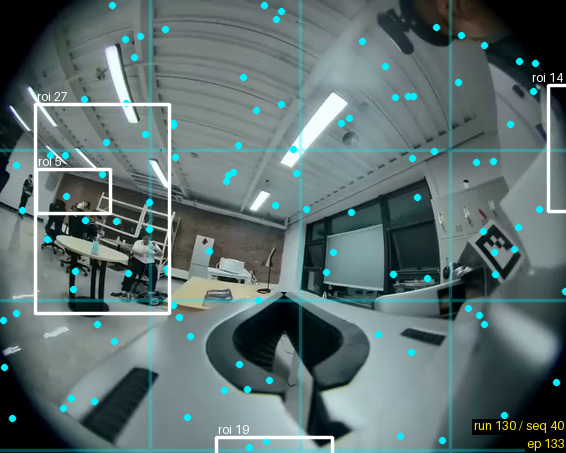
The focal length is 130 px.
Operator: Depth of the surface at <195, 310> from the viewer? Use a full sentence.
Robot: The distance from the camera to the surface at <195, 310> comes out to 0.60m.
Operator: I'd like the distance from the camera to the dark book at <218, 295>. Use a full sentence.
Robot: The distance from the camera to the dark book at <218, 295> comes out to 0.80m.
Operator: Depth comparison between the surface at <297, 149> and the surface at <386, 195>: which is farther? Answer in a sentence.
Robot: Checking the surface at <297, 149> against the surface at <386, 195>, the farther from the camera turns out to be the surface at <386, 195>.
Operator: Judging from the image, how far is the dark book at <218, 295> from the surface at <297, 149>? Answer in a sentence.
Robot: Measured point to point, the dark book at <218, 295> and the surface at <297, 149> are 1.80m apart.
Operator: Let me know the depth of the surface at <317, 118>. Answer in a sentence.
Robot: The range from the camera to the surface at <317, 118> is 1.14m.
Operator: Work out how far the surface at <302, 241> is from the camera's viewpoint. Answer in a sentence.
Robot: From where the picture was taken, the surface at <302, 241> is about 4.31m away.
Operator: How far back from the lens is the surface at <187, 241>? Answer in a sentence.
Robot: The picture puts the surface at <187, 241> at a depth of 3.83m.
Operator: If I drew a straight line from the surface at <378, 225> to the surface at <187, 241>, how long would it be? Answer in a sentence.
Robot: The segment joining the surface at <378, 225> and the surface at <187, 241> has a length of 5.28m.
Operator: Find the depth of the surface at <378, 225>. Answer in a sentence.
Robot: The picture puts the surface at <378, 225> at a depth of 2.30m.
